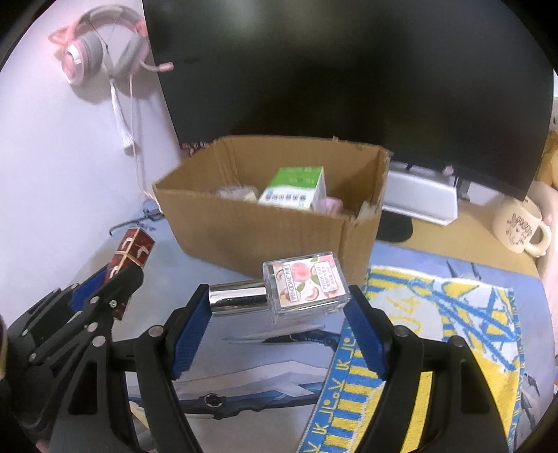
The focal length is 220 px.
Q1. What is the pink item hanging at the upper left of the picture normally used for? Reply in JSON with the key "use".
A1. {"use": "listening to audio"}

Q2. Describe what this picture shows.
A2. A black gripper reaches over a table where an open box stands in front of a dark screen, with a patterned yellow and blue cloth, a mug and other small items around it.

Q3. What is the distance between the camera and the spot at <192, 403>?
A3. 13cm.

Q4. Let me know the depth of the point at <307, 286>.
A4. 11cm.

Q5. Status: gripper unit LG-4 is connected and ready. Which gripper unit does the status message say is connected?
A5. The connected gripper unit is LG-4.

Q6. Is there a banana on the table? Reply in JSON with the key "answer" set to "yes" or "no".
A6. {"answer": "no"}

